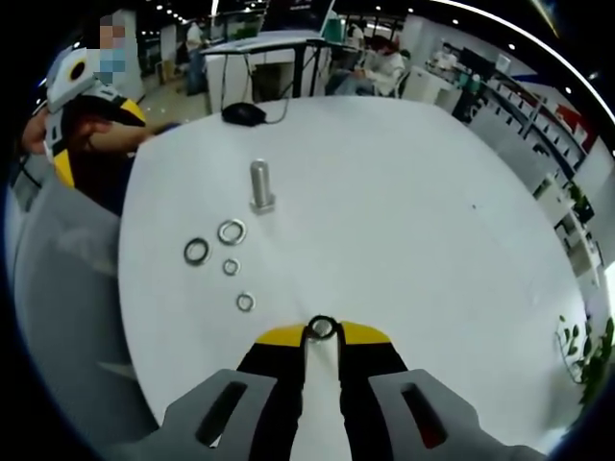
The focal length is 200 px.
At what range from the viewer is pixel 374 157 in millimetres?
347

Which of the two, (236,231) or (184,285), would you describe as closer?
(184,285)

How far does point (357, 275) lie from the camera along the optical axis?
218 mm

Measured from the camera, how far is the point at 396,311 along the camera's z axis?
19.8 centimetres

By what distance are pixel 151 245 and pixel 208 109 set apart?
2.715 meters

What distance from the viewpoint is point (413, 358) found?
16.9 centimetres

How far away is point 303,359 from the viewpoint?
0.077 metres

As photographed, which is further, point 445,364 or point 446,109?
point 446,109

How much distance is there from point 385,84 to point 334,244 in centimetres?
206.3

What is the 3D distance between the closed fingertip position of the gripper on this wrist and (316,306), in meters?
0.070

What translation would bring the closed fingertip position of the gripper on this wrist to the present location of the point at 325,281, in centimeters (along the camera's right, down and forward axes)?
(0.6, -1.2, 8.4)

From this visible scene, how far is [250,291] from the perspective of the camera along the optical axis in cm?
19.4

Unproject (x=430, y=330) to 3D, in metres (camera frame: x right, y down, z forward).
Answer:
(0.131, 0.110, 0.187)

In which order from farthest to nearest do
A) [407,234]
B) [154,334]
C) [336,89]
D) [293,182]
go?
[336,89] > [293,182] > [407,234] > [154,334]

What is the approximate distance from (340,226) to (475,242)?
0.791ft

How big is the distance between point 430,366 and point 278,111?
54.6 centimetres

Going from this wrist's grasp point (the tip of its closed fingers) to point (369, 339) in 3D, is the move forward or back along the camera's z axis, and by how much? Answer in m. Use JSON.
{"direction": "back", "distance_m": 0.043}

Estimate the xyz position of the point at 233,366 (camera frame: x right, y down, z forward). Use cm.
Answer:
(-7.6, 12.4, 15.1)

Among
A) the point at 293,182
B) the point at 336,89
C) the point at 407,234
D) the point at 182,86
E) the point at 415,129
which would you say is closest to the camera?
the point at 407,234

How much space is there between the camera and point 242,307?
0.184m

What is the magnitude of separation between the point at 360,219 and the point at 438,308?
0.153 meters

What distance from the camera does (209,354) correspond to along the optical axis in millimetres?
152

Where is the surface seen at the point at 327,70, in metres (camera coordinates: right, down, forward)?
(0.131, -1.793, 1.703)

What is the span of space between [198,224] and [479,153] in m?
0.824

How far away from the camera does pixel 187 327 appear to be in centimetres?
16.2

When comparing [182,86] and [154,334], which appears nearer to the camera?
[154,334]

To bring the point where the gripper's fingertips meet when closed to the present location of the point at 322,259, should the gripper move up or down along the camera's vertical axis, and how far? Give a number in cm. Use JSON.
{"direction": "up", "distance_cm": 3.4}
